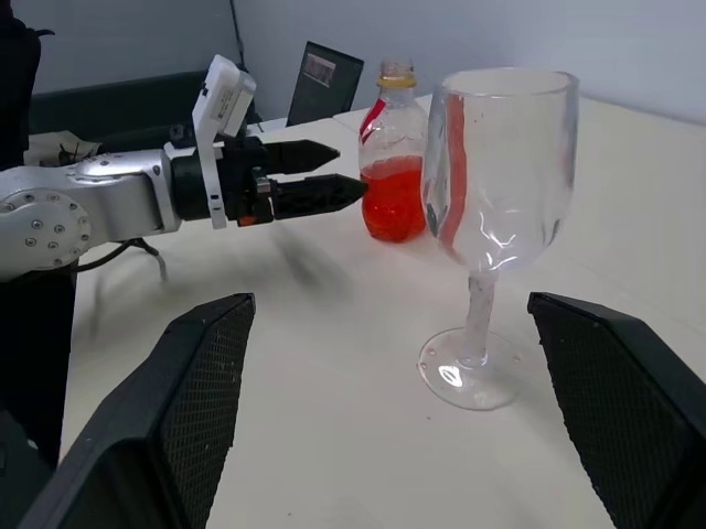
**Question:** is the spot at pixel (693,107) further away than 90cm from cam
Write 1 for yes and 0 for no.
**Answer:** 0

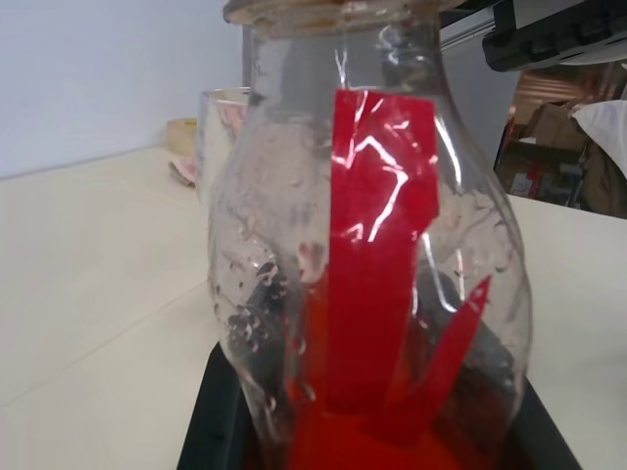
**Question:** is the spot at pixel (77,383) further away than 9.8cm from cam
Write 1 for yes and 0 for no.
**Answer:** 1

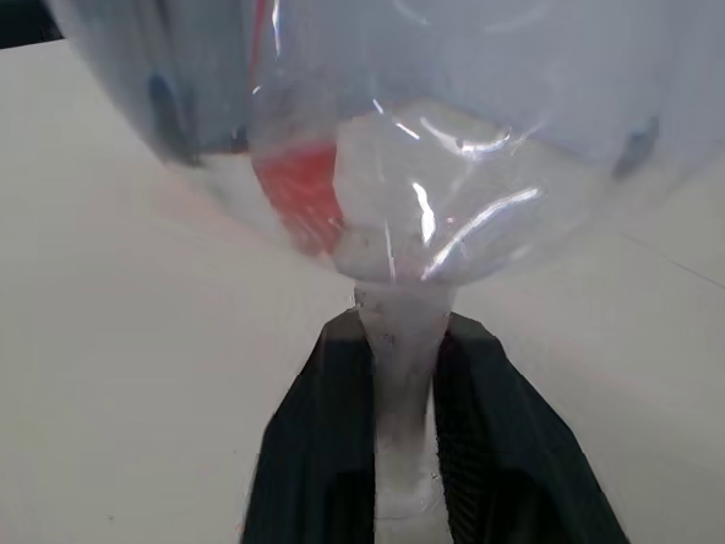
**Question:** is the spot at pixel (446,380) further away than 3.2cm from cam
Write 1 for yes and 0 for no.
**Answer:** 1

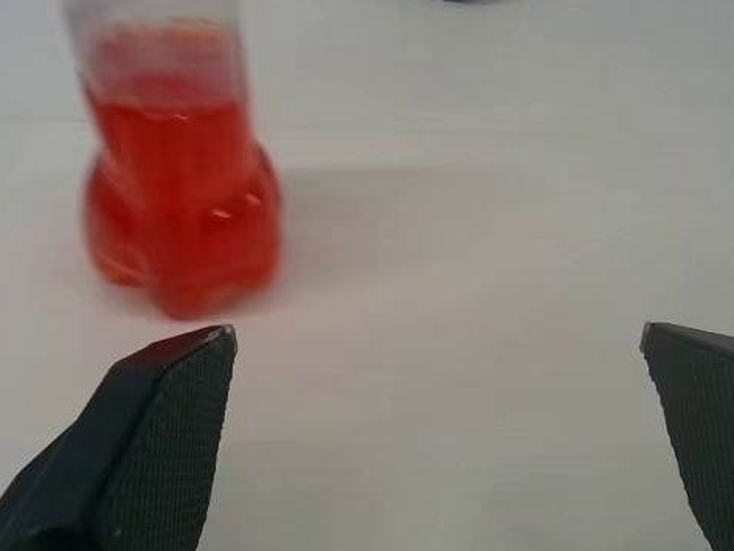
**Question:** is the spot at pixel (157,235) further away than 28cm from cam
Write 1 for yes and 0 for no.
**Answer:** 0

